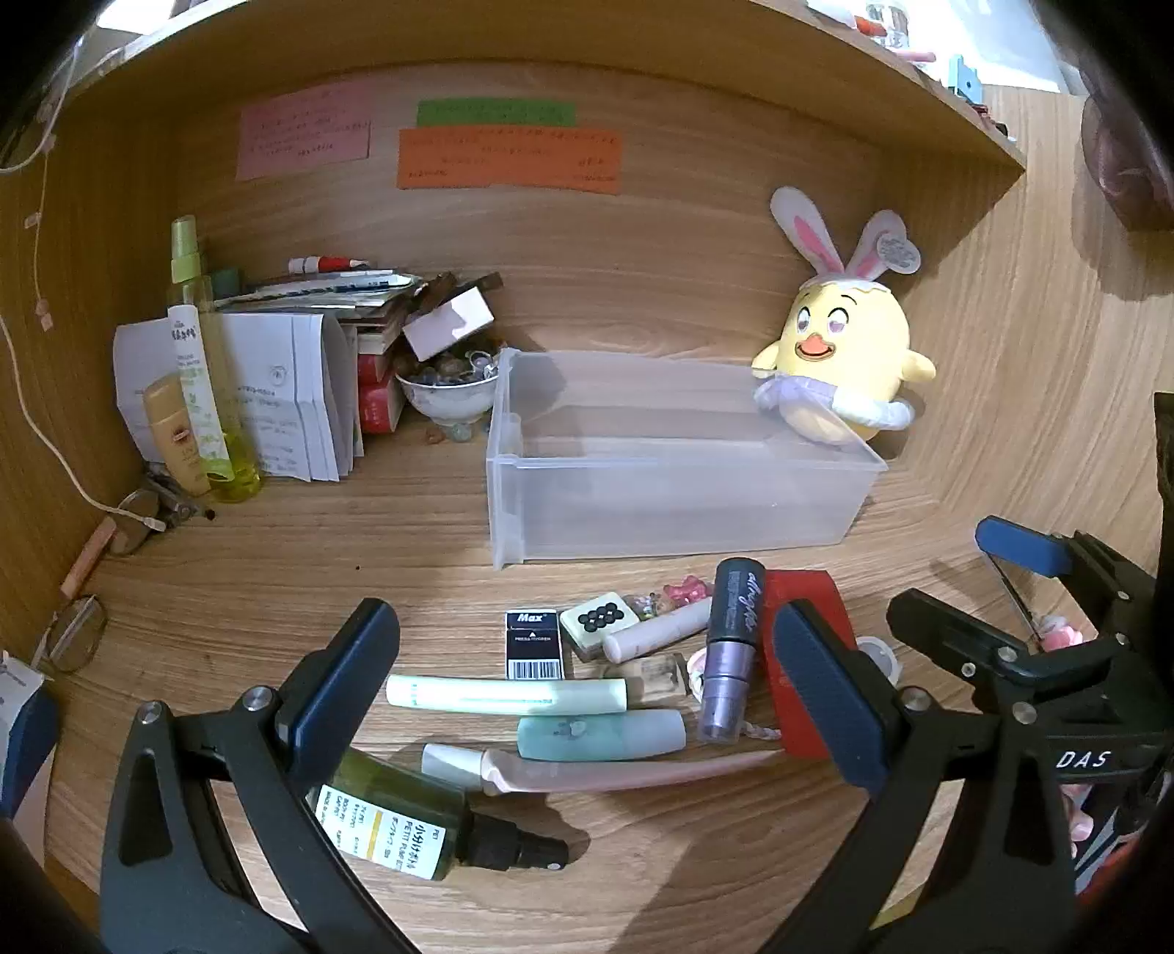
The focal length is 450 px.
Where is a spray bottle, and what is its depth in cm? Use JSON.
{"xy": [206, 367], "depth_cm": 22.1}
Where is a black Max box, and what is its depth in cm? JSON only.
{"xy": [536, 646], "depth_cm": 21.2}
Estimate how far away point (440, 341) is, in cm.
35.1
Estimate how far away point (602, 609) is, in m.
0.225
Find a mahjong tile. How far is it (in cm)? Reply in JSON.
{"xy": [599, 624], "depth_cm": 21.6}
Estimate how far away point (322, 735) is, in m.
0.062
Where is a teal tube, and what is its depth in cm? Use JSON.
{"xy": [602, 736], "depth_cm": 16.7}
